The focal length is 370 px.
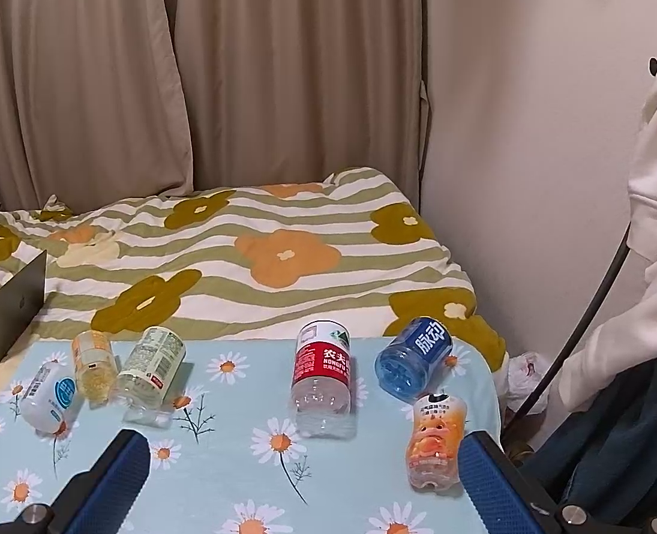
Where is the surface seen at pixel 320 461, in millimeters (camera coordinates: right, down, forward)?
(-6, 194, 334)

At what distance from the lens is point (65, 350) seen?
0.453m

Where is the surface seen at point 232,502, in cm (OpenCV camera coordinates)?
(-9.0, 22.1, 28.9)

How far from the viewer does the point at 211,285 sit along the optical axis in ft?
2.782

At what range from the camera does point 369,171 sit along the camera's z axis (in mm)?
1446

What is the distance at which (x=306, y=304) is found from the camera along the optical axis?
0.804 m

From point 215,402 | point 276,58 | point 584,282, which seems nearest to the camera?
point 215,402

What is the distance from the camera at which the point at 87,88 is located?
1211 millimetres

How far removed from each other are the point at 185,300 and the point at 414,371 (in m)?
0.604

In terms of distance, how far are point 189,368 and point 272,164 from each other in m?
1.287

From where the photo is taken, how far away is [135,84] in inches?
48.56

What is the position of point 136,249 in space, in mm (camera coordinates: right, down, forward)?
(-621, -77, 1090)

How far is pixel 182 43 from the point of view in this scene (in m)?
1.205

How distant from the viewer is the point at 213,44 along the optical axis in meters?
1.271

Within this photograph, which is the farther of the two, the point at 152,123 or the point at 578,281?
the point at 152,123

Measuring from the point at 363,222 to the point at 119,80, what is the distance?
1.152 metres

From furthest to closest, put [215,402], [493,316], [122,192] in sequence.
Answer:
[122,192] → [493,316] → [215,402]

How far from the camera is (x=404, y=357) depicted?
1.252ft

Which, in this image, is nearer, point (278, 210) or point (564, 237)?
point (564, 237)

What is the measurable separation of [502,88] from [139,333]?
1123 mm

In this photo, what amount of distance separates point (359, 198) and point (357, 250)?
366 millimetres

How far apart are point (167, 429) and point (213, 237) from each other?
0.748m

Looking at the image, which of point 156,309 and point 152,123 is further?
point 152,123
